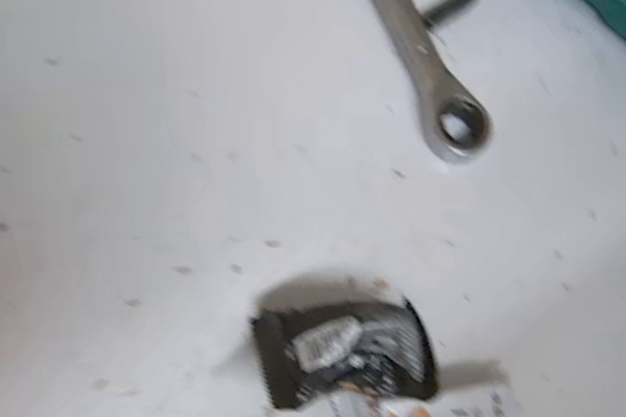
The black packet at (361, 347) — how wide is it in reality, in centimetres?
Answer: Around 3.3 centimetres, I'd say.
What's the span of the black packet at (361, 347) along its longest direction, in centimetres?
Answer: Probably 7.1 centimetres.
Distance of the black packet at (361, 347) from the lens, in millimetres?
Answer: Its depth is about 266 millimetres.
